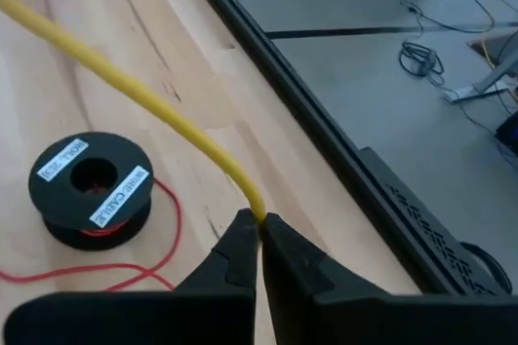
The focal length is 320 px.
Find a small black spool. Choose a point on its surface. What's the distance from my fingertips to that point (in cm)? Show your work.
Where the fingertips would meet: pixel (260, 225), depth ~ 10.9 cm
Small black spool: pixel (90, 177), depth ~ 19.5 cm
Ahead = object depth - fingertip depth = 19.5 - 10.9 = 8.6 cm
Right of the fingertips ~ -9.7 cm
Down from the fingertips ~ -1.5 cm
Distance = sqrt(ahead**2 + right**2 + down**2) = sqrt(8.6**2 + (-9.7)**2 + (-1.5)**2) = 13.0 cm
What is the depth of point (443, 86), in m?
2.058
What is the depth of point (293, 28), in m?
1.989
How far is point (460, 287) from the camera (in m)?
0.225
